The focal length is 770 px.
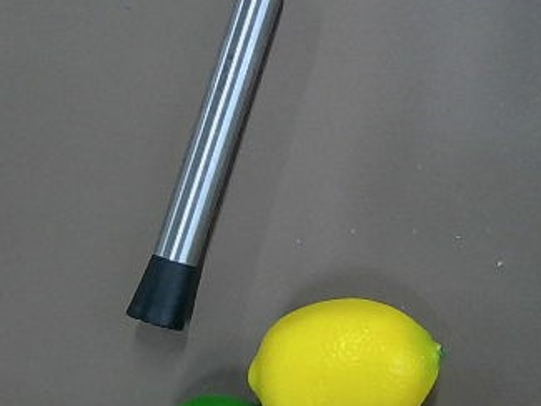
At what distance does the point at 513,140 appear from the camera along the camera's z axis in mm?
392

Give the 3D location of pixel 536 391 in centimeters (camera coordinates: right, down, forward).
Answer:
(13.0, 9.2, 37.1)

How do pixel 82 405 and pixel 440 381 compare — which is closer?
pixel 440 381

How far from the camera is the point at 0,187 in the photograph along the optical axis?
486 mm

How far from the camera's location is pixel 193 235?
0.419 metres

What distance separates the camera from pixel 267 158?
43.3 centimetres

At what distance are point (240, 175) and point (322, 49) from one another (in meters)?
0.085

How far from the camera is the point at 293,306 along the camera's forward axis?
41.6cm

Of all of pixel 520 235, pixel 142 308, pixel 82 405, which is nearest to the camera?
pixel 520 235

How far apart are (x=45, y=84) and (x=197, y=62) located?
4.03 inches

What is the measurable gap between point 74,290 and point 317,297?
148mm

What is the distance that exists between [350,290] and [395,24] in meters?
0.148

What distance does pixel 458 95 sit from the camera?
0.405 metres

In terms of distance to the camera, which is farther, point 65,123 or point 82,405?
point 65,123

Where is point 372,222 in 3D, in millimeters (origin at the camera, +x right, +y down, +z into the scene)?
(54, 10, 409)

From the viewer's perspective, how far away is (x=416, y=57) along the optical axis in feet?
1.362

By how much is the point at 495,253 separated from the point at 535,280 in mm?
23

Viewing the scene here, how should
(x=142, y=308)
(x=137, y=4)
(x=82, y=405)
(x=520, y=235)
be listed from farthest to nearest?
(x=137, y=4)
(x=82, y=405)
(x=142, y=308)
(x=520, y=235)

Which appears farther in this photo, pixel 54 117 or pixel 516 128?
pixel 54 117

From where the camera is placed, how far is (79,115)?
47.6cm

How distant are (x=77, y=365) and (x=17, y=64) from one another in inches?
7.63

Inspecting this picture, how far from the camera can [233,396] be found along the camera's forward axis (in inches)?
15.51

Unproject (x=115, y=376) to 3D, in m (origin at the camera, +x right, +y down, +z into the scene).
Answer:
(-0.087, 0.099, 0.442)
